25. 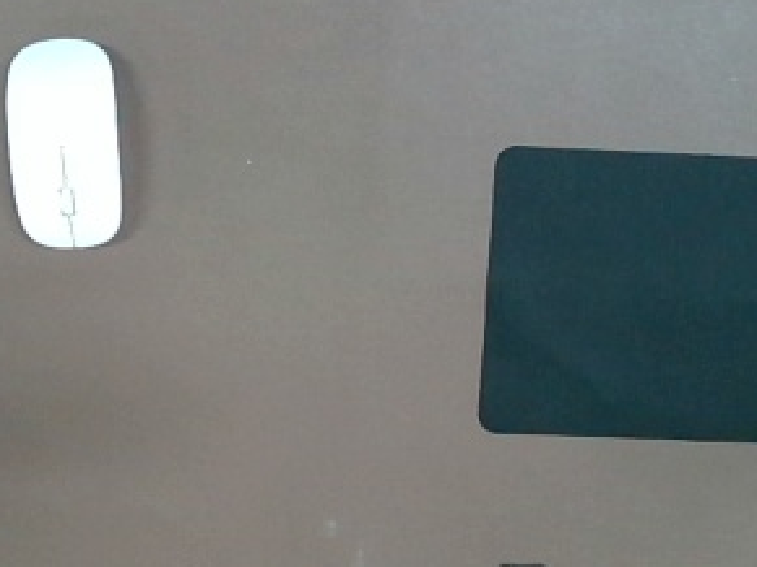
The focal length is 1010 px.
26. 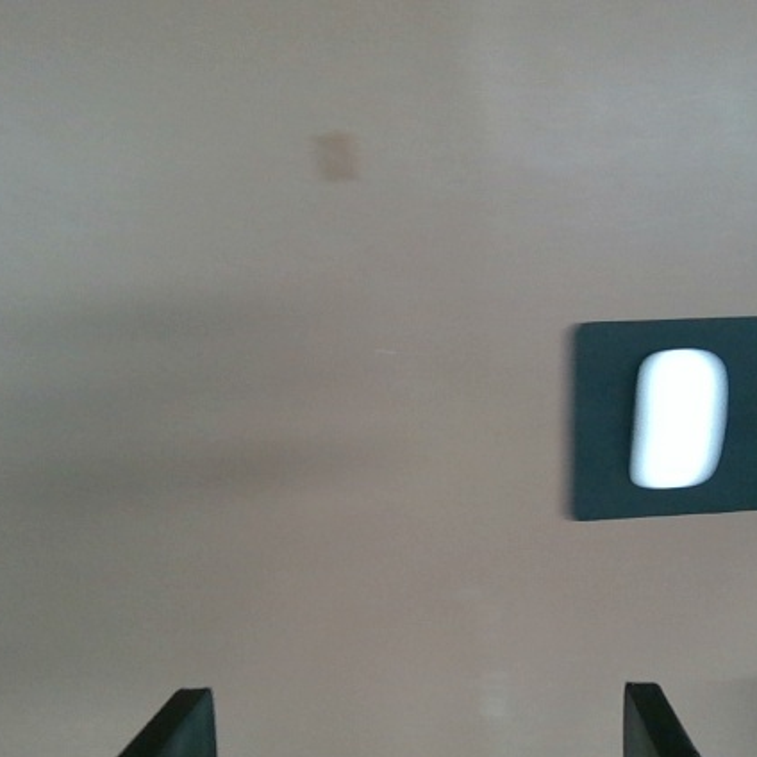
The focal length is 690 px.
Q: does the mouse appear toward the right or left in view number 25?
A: left
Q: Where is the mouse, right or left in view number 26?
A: right
